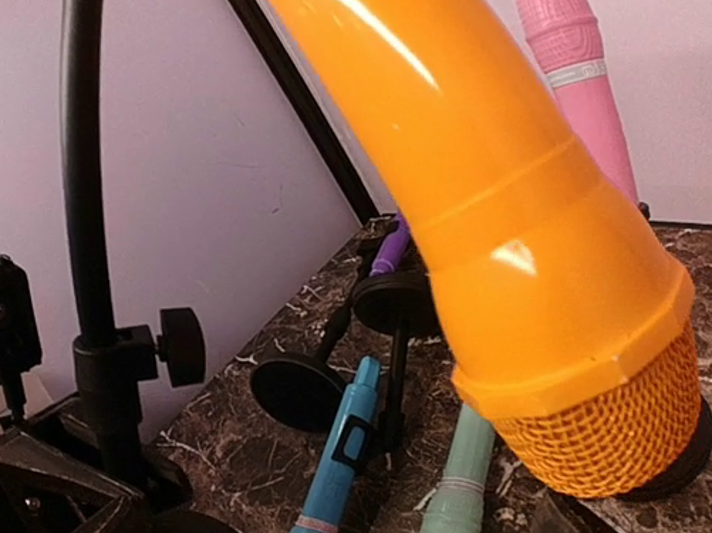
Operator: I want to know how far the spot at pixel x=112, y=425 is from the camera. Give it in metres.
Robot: Depth: 0.144 m.
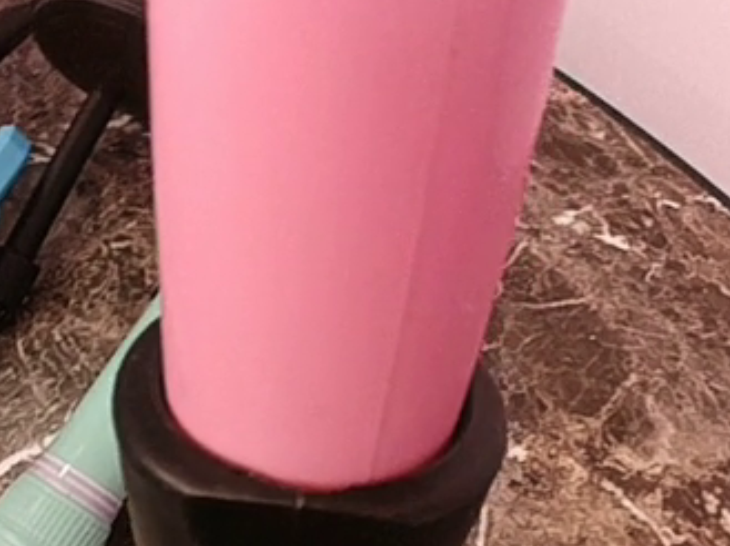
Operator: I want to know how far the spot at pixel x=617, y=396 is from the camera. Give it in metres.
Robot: Depth: 0.339 m.
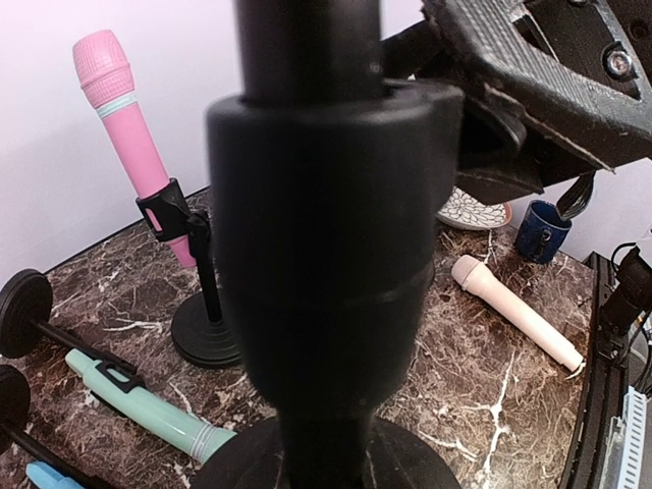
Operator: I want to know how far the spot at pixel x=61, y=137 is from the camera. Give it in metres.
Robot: Depth: 0.394 m.
